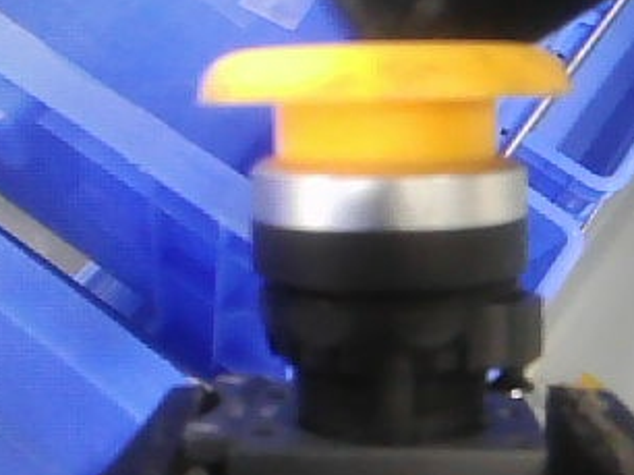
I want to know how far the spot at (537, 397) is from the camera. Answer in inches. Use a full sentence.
The distance between the lens and the spot at (537, 397) is 21.4 in.
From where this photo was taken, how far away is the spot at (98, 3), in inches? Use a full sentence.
In this image, the depth of the spot at (98, 3) is roughly 19.3 in.
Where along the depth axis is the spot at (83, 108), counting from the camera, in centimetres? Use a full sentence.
The estimated depth of the spot at (83, 108) from the camera is 27.9 cm.
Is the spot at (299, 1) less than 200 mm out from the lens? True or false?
False.
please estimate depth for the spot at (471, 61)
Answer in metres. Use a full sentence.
The distance from the camera to the spot at (471, 61) is 0.096 m.
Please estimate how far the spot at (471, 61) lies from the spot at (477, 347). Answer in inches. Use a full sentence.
Taking depth into account, the spot at (471, 61) and the spot at (477, 347) are 1.1 in apart.
